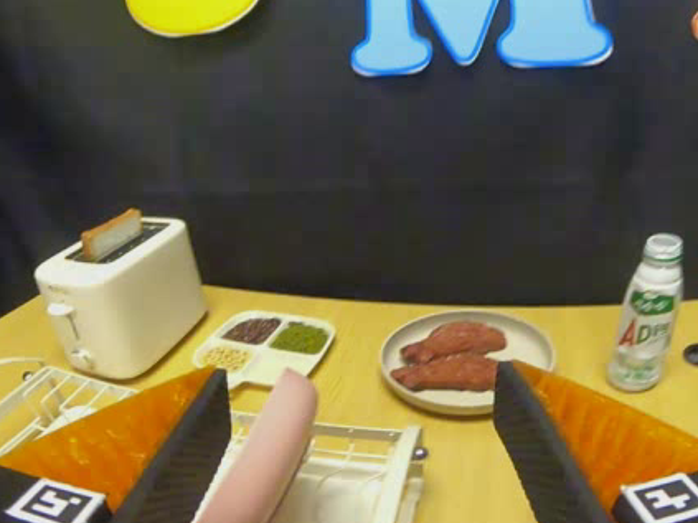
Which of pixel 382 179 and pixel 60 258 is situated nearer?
pixel 60 258

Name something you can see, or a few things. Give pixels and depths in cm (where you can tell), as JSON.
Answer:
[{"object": "small divided dish", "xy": [266, 345], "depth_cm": 67.5}, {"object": "white wire basket", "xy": [25, 401]}, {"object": "pink plate", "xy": [261, 479]}, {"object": "white toaster", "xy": [121, 296], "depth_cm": 59.2}, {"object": "bottle", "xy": [647, 314], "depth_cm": 47.5}]

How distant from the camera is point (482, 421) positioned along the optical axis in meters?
0.52

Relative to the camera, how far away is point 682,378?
519mm

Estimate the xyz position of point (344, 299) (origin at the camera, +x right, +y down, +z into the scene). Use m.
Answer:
(-0.008, 0.069, 0.842)

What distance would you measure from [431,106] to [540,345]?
1.257 feet

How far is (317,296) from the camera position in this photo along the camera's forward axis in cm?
85.2

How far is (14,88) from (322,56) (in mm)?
605

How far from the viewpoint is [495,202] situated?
0.72 m

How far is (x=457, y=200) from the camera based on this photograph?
0.74m

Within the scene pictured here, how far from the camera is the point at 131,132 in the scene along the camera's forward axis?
2.635ft

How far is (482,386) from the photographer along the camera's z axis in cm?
56.0

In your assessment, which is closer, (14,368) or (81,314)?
(81,314)

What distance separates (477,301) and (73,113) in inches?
29.48

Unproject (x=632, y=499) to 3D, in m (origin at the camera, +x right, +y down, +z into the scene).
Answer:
(0.047, 0.050, 0.076)

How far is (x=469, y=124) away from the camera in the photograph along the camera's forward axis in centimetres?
68.9

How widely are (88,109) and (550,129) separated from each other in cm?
73.1

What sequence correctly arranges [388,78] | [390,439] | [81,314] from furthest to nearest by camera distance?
1. [388,78]
2. [81,314]
3. [390,439]
